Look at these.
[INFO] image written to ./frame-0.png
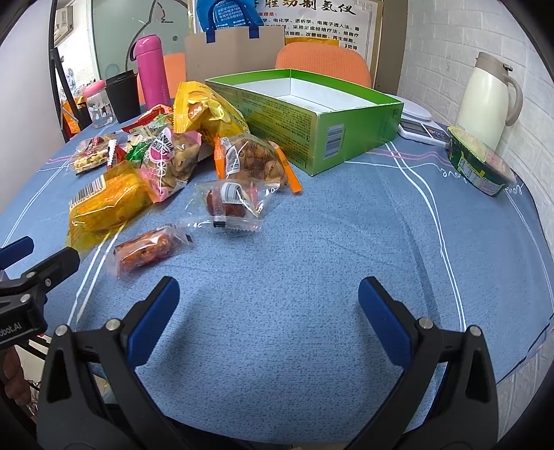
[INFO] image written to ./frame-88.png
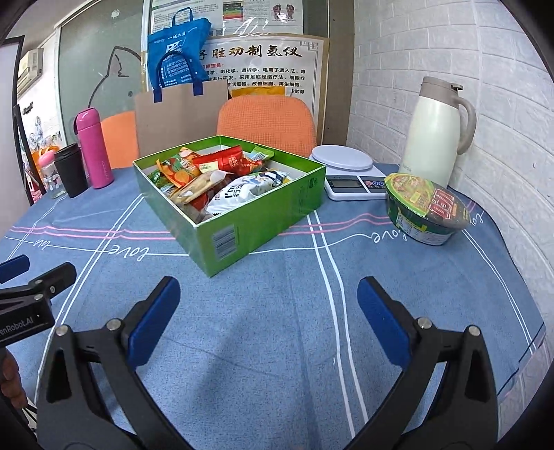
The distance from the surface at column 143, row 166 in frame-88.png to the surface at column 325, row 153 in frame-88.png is thirty-eight centimetres.
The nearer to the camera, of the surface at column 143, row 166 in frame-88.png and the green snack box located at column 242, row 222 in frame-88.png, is the green snack box located at column 242, row 222 in frame-88.png.
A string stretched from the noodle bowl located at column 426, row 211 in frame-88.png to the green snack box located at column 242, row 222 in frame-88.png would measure twenty-four centimetres.
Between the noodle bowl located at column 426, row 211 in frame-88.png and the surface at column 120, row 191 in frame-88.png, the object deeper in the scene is the surface at column 120, row 191 in frame-88.png.
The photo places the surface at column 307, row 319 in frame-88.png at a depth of seventeen centimetres.
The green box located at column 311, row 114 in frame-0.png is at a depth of seventeen centimetres.
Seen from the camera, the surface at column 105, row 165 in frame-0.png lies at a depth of twenty-five centimetres.
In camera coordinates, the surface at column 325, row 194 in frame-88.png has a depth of thirty-six centimetres.
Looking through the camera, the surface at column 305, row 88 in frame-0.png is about forty centimetres away.
